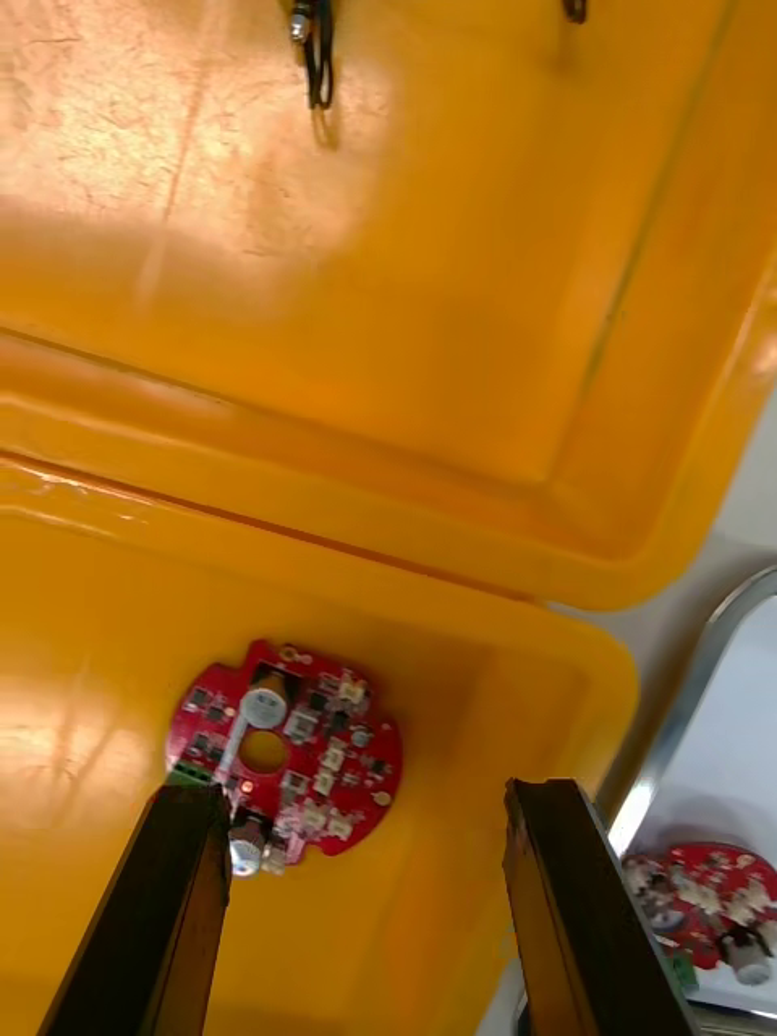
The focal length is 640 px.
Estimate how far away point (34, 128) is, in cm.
19.1
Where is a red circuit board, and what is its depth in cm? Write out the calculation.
Position in the image: (340, 764)
Endpoints: (204, 671), (383, 815)
Apparent span = sqrt((383 - 204)^2 + (815 - 671)^2) = 230 px
Real span: about 9.0 cm
Depth = focal length * real span / apparent span = 640 * 9.0 / 230 = 25.0 cm
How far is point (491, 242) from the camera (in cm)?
21.2
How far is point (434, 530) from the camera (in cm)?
16.9
